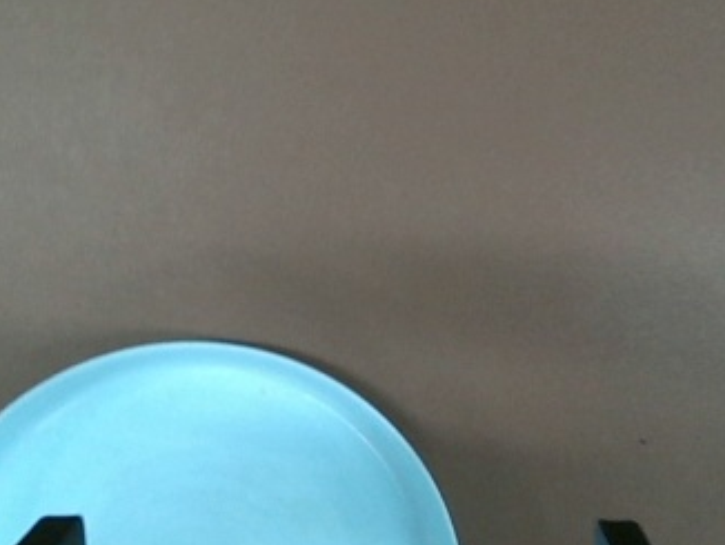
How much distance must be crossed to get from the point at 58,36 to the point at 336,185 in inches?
4.31

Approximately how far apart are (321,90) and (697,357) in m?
0.173

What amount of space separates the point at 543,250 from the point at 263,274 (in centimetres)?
10.3

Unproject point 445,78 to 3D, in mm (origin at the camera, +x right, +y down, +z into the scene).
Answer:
(30, -71, 311)

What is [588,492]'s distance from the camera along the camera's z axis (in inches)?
12.76

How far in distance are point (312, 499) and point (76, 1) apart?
0.634 feet

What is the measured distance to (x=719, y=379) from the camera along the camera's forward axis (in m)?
0.325

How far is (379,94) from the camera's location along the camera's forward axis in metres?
0.309

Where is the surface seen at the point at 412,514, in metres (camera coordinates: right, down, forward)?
(0.018, 0.086, 0.308)

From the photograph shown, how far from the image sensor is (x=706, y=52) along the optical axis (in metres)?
0.317

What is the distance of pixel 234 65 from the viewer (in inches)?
12.01

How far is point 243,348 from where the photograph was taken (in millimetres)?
293

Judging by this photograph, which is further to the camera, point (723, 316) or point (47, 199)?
point (723, 316)

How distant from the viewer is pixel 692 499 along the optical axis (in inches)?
12.89

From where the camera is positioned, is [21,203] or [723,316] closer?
[21,203]

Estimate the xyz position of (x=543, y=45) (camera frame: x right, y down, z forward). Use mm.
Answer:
(67, -84, 312)

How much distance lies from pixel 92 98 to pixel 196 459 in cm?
13.1

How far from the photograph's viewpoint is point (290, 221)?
1.016ft

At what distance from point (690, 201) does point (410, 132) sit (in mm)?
110

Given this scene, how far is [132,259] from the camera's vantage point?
30.7 cm
